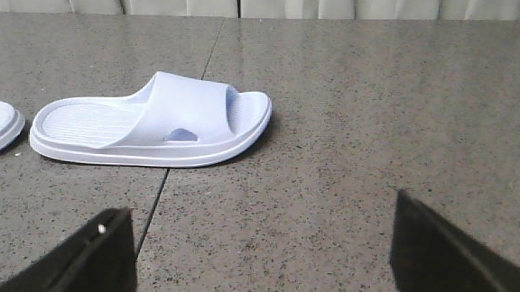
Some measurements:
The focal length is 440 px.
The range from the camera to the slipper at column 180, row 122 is 415mm.
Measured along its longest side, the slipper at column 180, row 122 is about 229mm.
